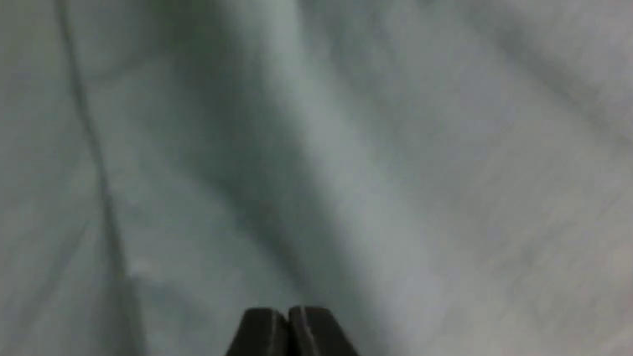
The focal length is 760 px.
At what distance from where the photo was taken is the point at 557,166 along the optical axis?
9.86 inches

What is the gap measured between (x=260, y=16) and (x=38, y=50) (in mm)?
79

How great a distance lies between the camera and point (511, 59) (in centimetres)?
25.0

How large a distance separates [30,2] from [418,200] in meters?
0.150

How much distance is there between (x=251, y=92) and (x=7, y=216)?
0.319ft

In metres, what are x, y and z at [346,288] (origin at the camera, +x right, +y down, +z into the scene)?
(0.010, 0.037, 0.255)

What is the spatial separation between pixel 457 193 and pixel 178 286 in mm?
99

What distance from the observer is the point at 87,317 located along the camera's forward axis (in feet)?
0.855

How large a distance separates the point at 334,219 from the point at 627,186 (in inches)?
3.65

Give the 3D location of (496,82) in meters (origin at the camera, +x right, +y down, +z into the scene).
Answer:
(0.058, -0.031, 0.251)

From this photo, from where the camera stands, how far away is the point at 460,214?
9.94 inches

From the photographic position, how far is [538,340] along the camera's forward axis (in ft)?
0.829

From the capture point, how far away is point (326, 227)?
254 mm

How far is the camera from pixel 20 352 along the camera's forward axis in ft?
0.863

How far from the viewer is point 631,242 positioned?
250 millimetres

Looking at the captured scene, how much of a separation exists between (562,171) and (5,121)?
0.188 metres

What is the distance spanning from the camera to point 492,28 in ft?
0.821

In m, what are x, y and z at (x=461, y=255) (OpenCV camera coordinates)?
(0.047, 0.025, 0.253)
